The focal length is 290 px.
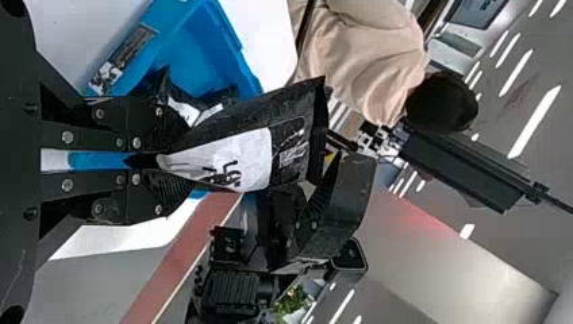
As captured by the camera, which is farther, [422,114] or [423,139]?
[423,139]

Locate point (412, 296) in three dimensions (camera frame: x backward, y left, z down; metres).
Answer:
(-2.607, -1.131, 1.219)

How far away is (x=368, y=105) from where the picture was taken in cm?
101.4

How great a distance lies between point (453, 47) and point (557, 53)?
344.9 cm

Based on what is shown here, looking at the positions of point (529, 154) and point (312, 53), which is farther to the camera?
point (529, 154)

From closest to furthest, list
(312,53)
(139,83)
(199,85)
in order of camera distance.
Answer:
(139,83) → (199,85) → (312,53)

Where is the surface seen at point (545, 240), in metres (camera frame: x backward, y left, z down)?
(-3.246, -2.894, 0.900)

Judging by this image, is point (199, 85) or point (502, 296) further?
point (502, 296)

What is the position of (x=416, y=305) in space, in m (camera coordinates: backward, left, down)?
(-2.587, -1.159, 1.295)

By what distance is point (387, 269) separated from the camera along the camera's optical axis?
265.9cm

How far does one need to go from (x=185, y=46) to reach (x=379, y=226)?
2.657 metres

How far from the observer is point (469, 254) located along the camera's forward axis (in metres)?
2.740

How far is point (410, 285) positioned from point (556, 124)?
3.108 m

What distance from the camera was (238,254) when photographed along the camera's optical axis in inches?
11.75

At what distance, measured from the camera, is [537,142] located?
12.859 feet

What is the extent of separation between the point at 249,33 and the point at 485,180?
1770 mm

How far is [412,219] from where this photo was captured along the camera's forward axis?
274.6cm

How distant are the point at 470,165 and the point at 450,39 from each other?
799.9 centimetres

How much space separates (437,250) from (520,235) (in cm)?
166.8

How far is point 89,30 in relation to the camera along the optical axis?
11.69 inches

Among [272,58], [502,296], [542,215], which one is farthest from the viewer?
[542,215]

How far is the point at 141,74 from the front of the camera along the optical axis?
0.298m

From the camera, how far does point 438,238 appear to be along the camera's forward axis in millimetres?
2729
